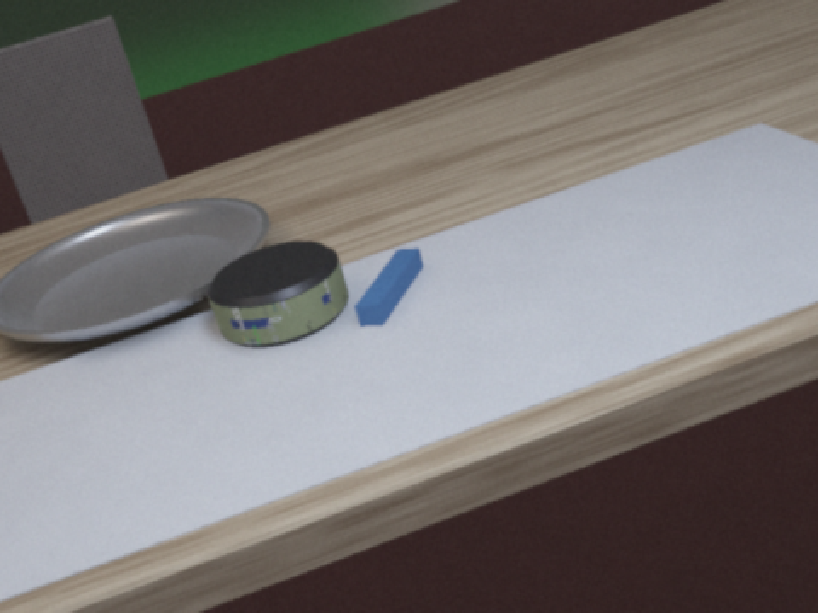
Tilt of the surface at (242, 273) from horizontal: 0°
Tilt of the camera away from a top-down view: 64°
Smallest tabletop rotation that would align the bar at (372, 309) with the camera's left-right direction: 71°
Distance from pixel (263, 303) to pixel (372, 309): 6.5 cm
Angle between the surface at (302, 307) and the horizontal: 90°
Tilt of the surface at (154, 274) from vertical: 90°
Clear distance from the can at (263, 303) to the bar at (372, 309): 1.6 cm
